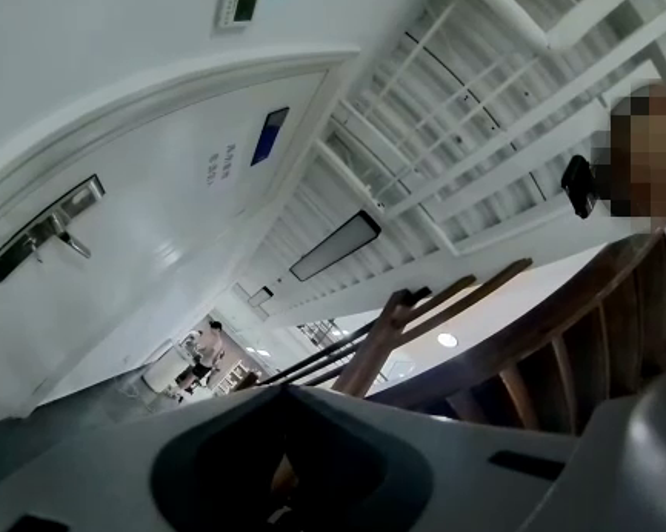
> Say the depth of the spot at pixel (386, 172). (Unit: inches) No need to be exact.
It's 53 in away.
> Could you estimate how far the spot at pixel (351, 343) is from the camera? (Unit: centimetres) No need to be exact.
I'd say 200 cm.
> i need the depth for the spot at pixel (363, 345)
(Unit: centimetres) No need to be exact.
That's 165 cm.
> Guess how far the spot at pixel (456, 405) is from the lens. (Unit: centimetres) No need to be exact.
About 108 cm.
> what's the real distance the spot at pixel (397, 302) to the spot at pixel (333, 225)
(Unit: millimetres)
945 mm
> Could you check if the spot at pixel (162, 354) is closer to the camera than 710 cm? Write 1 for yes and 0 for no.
1
